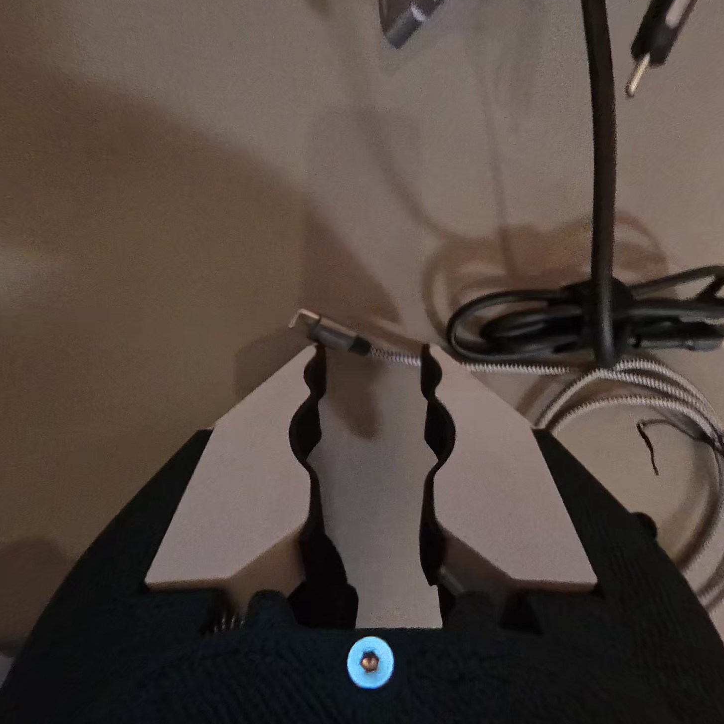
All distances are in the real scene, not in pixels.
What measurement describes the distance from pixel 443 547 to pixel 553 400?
0.123 meters

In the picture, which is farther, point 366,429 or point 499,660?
point 366,429

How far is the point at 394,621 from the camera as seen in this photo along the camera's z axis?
15.0cm

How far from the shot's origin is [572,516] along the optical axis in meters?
0.071

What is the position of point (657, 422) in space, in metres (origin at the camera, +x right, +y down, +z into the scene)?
(0.138, 0.029, 0.181)

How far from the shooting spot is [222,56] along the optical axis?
173mm

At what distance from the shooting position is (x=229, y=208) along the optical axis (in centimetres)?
16.4

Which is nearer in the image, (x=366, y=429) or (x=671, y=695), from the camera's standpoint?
(x=671, y=695)

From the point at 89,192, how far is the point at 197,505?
13.9 centimetres

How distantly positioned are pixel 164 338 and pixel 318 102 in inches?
4.62

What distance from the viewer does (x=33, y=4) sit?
0.535 ft

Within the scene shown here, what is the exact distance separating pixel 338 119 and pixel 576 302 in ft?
0.414

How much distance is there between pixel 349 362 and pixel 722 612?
20.5 cm

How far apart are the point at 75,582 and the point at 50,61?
0.190m

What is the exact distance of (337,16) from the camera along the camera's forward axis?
18.5cm

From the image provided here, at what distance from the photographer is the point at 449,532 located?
0.068m

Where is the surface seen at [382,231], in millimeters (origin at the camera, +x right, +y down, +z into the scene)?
(9, -54, 174)

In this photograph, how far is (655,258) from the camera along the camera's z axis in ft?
0.638

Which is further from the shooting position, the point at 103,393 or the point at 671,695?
the point at 103,393

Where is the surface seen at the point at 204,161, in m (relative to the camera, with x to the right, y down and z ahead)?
(-0.061, -0.078, 0.165)

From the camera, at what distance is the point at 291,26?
18.0cm
